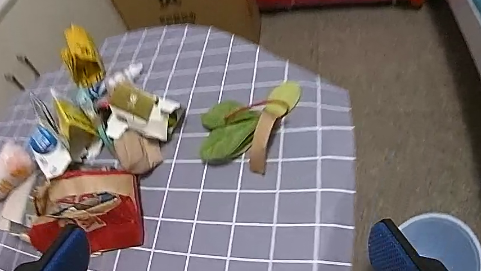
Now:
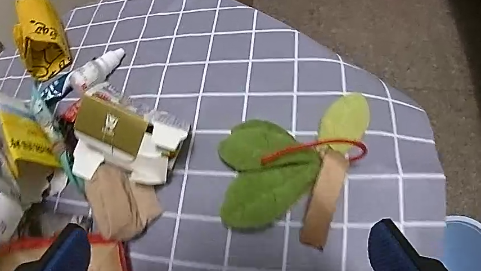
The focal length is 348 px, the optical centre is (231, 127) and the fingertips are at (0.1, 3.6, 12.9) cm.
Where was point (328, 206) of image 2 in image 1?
[263, 143]
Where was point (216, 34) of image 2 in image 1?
[205, 52]
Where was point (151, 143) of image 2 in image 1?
[157, 110]
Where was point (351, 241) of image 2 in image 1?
[284, 170]
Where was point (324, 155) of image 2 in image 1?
[261, 112]
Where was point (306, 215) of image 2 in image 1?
[251, 149]
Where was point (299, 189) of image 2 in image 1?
[246, 134]
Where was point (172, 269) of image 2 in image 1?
[167, 193]
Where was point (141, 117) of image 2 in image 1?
[152, 96]
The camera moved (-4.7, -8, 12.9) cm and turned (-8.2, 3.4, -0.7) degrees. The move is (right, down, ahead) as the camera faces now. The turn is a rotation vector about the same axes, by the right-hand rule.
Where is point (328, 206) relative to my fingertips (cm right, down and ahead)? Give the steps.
Same point in image 1: (263, 143)
Lens distortion: small
Corrected for the turn = (263, 143) rotated by (8.2, -3.4, 0.7) degrees = (242, 93)
Disparity in y = 93 − 206 = -113 px
Pixels from centre = 93 − 127 = -34 px
Depth = (focal length × move down − pixels from centre × move ahead) ÷ disparity = (348 × (-8) − (-34) × 12.9) ÷ (-113) = (-2784 − (-438.6)) ÷ (-113) = -2345.4 ÷ (-113) = 20.8 cm
Right of the camera ≈ 6.0 cm
Down from the camera ≈ 4.9 cm
Offset = (right, down, depth) − fingertips = (6.0, 4.9, 20.8) − (0.1, 3.6, 12.9) = (5.9, 1.3, 7.9) cm
Between the fingers? no
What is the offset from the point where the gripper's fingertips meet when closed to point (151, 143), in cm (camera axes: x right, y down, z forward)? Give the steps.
Same point in image 1: (157, 110)
Lens distortion: small
Corrected for the turn = (157, 110) rotated by (8.2, -3.4, 0.7) degrees = (134, 58)
Disparity in y = 58 − 143 = -85 px
Pixels from centre = 58 − 127 = -69 px
Depth = (focal length × move down − pixels from centre × move ahead) ÷ disparity = (348 × (-8) − (-69) × 12.9) ÷ (-85) = (-2784 − (-890.1)) ÷ (-85) = -1893.9 ÷ (-85) = 22.3 cm
Right of the camera = (x − centre x) × depth ÷ focal length = (151 − 231) × 22.3 ÷ 348 = -5.1 cm
Down from the camera = (y − centre y) × depth ÷ focal length = (143 − 127) × 22.3 ÷ 348 = 1.0 cm
Offset = (right, down, depth) − fingertips = (-5.1, 1.0, 22.3) − (0.1, 3.6, 12.9) = (-5.2, -2.6, 9.4) cm
Between the fingers? no
